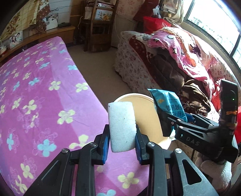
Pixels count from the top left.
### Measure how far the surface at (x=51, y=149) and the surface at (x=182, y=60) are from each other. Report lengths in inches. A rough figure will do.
29 inches.

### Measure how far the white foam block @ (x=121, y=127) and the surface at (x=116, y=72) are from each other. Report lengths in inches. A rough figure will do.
39 inches.

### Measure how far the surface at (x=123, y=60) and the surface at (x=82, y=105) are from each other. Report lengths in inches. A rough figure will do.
29 inches.

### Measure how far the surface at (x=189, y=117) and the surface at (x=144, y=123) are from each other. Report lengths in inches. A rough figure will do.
13 inches.

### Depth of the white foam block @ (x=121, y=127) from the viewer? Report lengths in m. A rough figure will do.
0.10 meters.

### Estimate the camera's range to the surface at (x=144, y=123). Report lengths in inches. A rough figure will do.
19 inches.

